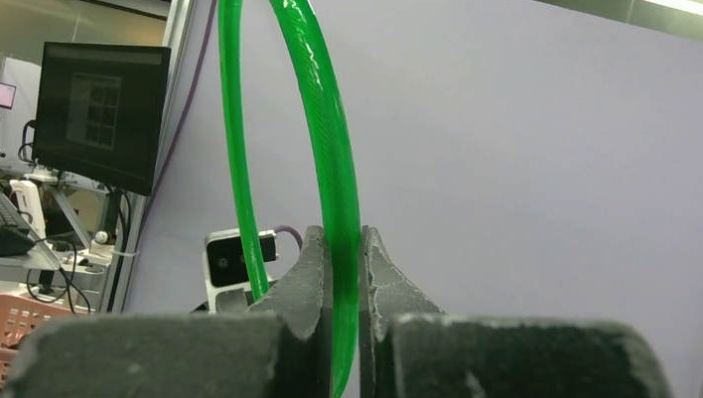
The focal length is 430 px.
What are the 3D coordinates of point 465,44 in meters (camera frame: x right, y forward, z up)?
(0.192, 0.714, 0.262)

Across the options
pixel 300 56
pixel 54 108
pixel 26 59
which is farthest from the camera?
pixel 26 59

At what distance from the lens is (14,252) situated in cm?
54.3

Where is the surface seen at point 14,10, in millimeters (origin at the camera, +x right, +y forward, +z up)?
(-3236, 4047, 1812)

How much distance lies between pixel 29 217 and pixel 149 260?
654 mm

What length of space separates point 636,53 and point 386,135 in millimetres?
445

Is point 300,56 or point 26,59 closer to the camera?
point 300,56

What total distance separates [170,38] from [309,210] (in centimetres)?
36.4

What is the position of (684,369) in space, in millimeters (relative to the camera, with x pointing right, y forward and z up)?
(572, 736, -293)

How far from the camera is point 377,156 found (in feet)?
2.384

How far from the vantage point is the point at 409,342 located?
0.110 ft

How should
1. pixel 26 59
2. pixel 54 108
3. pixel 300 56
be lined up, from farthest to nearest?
pixel 26 59 > pixel 54 108 > pixel 300 56

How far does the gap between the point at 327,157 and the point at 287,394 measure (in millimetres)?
88

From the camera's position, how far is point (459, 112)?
721mm

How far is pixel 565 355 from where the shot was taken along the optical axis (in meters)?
0.033

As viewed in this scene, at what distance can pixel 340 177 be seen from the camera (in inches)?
4.94

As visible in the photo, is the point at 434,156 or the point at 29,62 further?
the point at 29,62

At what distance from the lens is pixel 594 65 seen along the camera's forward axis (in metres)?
0.712

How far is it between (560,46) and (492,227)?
328mm

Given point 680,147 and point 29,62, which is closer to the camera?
point 680,147

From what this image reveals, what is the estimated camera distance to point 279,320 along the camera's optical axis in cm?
3.7

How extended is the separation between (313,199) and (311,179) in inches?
1.39

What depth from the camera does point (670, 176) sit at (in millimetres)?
719
